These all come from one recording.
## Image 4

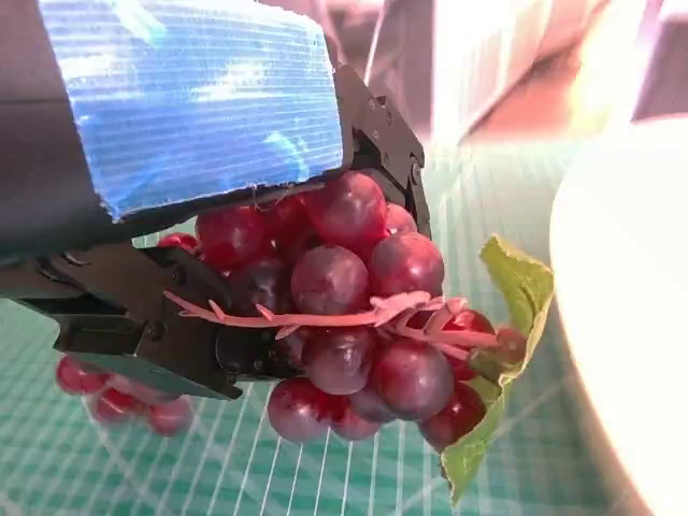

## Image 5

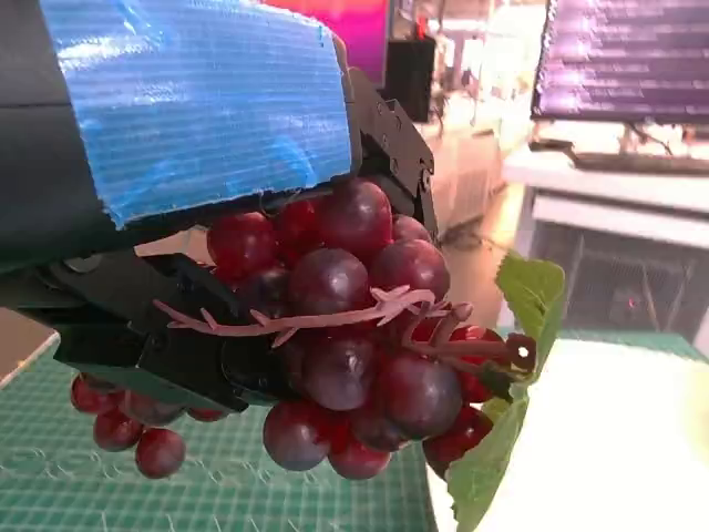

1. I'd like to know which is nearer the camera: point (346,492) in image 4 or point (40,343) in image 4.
The nearer one is point (346,492) in image 4.
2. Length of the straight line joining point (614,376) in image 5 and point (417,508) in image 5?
approx 6.7 in
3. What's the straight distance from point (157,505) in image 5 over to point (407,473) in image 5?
Just about 5.8 in.
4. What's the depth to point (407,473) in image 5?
10.7 in, roughly.
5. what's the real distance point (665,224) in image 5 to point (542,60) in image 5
My estimate is 20.8 in.
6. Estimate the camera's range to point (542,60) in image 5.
About 45.0 in from the camera.
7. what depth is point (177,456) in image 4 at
6.8 in from the camera.
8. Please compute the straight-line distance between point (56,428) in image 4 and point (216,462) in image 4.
Around 3.2 in.
